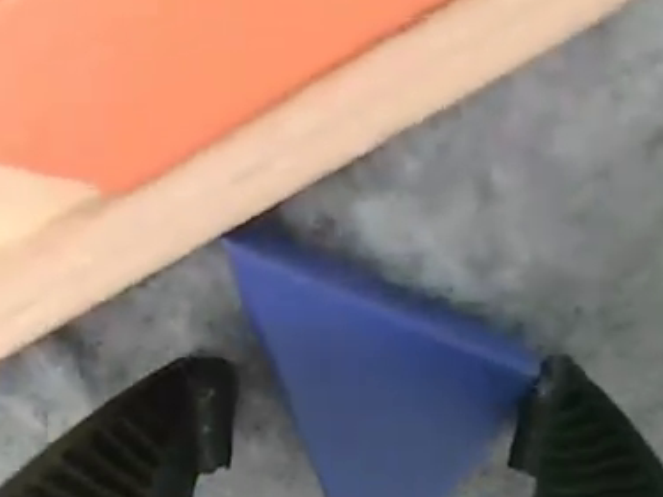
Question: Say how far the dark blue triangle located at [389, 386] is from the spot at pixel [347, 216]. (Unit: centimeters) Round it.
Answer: 2 cm

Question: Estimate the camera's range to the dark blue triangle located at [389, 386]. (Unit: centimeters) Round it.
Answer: 11 cm

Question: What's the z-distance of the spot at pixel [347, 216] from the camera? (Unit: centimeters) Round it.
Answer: 10 cm

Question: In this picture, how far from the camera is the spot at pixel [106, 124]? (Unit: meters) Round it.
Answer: 0.09 m

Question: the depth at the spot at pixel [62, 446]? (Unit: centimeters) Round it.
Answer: 9 cm

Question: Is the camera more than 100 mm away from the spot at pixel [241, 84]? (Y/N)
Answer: N

